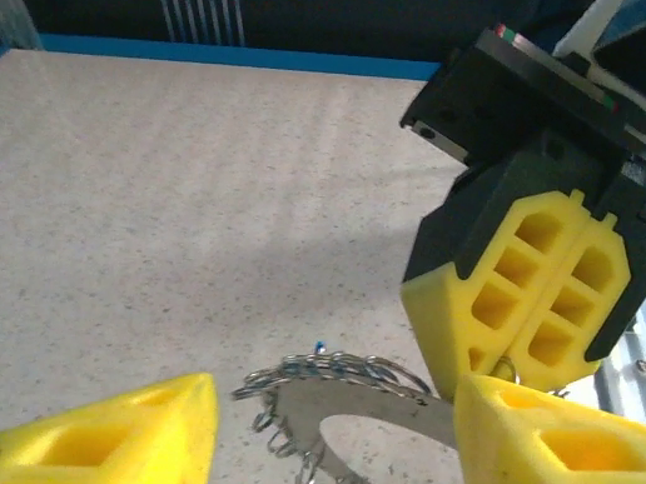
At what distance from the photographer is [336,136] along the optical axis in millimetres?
547

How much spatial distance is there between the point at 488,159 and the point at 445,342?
69 mm

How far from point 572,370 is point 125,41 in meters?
0.774

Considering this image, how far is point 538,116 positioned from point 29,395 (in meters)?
0.378

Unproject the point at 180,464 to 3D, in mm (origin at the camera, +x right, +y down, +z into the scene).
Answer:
(-22, 34, 76)

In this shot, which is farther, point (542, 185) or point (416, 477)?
point (416, 477)

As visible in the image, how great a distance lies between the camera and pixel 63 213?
0.477 metres

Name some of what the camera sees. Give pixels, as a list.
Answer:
- keyring [359, 403]

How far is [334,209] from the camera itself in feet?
1.546

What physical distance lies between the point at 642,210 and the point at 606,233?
1.2 centimetres

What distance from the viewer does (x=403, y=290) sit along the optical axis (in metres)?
0.149

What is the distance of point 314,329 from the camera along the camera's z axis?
385 mm

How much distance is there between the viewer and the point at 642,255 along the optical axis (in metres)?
0.131

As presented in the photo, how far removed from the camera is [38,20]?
2.431 ft

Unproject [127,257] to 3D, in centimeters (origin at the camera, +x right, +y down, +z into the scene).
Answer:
(-17.5, 1.3, 43.8)

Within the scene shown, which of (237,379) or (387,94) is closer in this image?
(237,379)

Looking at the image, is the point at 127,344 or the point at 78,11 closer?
the point at 127,344

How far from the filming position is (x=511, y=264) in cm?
13.3
